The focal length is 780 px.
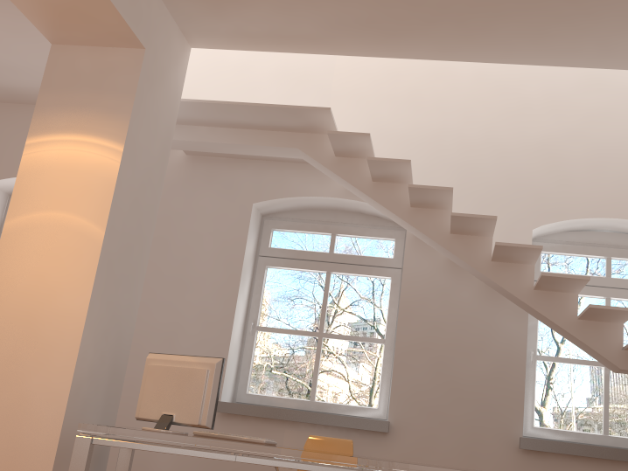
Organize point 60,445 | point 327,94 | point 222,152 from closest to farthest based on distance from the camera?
point 60,445 < point 222,152 < point 327,94

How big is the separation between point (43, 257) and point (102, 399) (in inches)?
36.3

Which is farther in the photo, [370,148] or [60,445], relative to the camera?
[370,148]

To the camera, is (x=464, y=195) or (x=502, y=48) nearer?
(x=502, y=48)

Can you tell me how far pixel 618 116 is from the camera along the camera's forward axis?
245 inches

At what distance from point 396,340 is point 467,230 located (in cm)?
116

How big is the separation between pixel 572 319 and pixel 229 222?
285 centimetres

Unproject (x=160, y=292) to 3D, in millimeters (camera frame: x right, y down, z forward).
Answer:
(-1251, 461, 6429)

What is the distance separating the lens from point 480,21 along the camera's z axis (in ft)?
15.5

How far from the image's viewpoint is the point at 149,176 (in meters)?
5.08

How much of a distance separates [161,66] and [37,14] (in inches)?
32.7

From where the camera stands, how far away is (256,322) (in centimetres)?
658

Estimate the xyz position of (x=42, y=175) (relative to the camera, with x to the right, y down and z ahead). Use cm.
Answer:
(-162, -36, 470)

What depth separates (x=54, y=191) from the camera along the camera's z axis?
466 centimetres

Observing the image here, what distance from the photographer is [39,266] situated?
4.54 meters

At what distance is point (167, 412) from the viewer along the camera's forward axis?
4274 mm

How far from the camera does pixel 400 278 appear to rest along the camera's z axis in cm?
648

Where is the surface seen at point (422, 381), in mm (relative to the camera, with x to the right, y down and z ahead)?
(827, 1106, 5907)

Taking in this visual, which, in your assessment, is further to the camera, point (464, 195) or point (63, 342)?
point (464, 195)

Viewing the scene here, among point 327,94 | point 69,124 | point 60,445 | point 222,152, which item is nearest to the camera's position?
point 60,445

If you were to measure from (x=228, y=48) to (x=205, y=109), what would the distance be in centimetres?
49

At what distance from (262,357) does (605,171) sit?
4.03 meters

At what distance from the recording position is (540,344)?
7.87 meters
